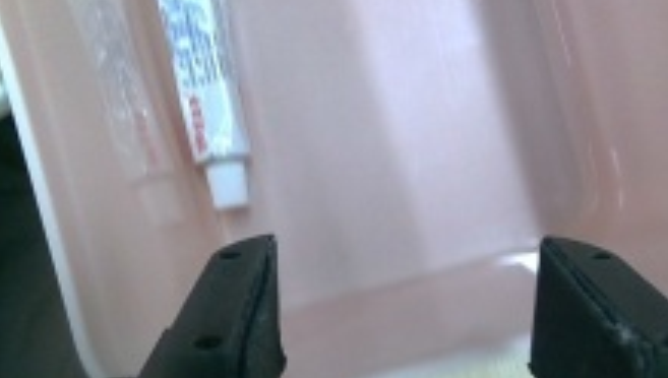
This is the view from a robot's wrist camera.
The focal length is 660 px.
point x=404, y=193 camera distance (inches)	10.2
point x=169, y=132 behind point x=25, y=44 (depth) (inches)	4.4
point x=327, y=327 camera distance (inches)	10.2
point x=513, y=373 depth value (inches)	10.1
